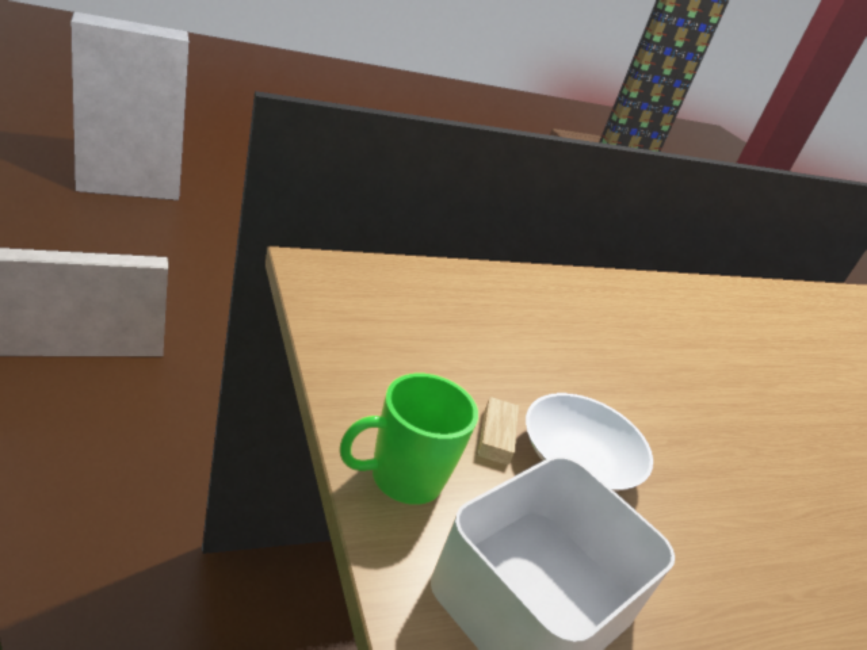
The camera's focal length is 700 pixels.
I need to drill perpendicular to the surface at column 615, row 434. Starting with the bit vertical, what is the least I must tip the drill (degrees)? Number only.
46
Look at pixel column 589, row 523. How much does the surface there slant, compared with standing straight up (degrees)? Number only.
0
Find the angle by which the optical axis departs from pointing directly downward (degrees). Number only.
57
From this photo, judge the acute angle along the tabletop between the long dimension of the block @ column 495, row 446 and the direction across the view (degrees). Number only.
81
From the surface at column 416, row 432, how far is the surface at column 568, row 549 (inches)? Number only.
7
